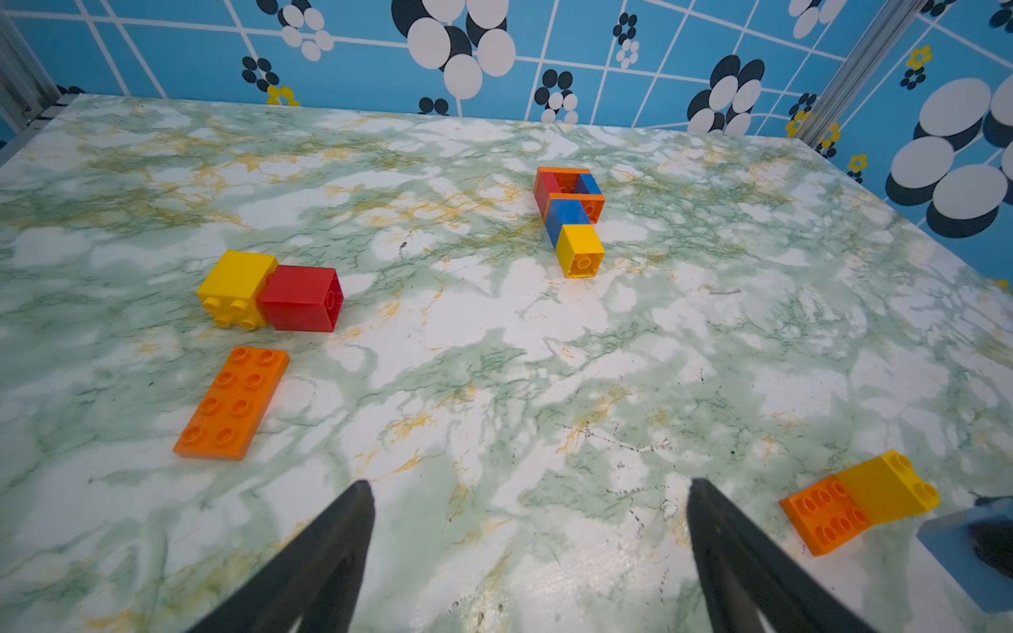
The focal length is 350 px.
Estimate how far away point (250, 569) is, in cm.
17.6
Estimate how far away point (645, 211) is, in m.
0.450
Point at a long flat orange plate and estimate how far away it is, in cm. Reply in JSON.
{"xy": [233, 403], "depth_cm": 21.1}
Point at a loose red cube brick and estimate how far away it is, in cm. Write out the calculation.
Pixel: (300, 299)
Edge pixels: (298, 331), (302, 267)
Size in the image = √((302 − 298)² + (331 − 267)²) = 64 px
True size ≈ 4.4 cm
Distance = focal length × true size ÷ size in the image = 350 × 4.4 ÷ 64 = 24.1 cm
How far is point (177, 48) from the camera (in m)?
0.420
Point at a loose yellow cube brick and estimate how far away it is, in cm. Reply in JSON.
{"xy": [238, 286], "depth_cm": 24.1}
